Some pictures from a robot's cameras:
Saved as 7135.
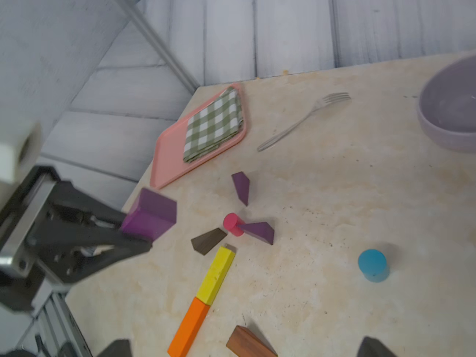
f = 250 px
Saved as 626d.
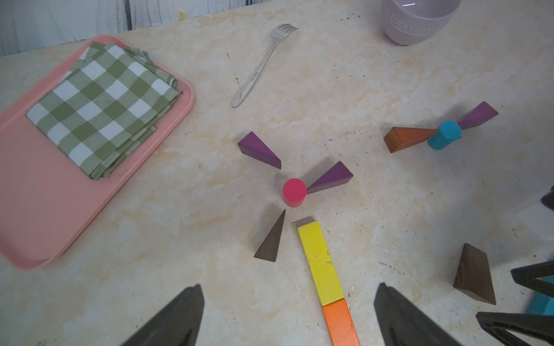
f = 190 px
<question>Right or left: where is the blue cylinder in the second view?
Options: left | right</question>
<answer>right</answer>
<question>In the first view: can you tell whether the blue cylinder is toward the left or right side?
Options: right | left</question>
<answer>right</answer>
